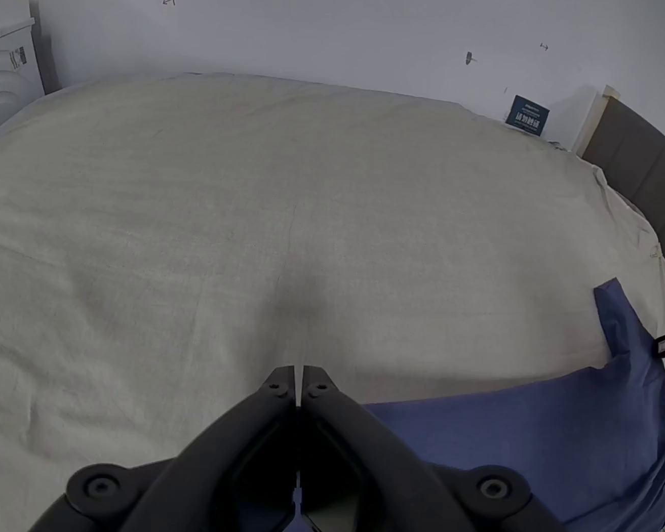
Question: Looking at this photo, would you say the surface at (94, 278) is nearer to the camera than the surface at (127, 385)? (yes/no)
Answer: no

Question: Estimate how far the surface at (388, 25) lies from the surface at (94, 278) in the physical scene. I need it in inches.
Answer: about 37.1 in

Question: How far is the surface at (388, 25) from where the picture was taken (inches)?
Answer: about 25.5 in

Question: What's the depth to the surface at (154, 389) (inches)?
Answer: about 7.1 in

